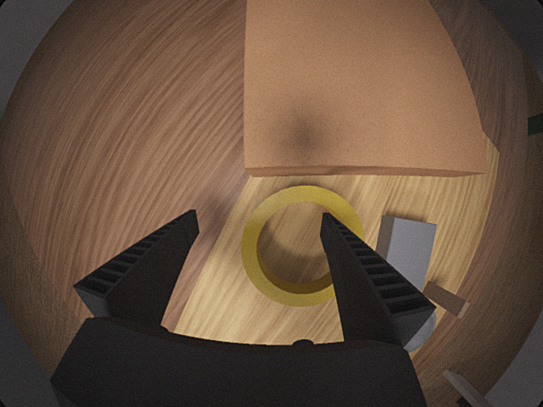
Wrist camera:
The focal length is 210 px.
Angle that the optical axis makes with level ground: 88 deg
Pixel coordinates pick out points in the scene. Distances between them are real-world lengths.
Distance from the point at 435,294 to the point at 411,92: 19.7 cm
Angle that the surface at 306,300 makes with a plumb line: 90 deg
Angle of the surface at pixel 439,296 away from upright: 0 deg
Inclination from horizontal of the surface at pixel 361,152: 0 deg
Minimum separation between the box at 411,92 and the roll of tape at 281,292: 1.0 cm
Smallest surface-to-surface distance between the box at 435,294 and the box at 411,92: 11.6 cm
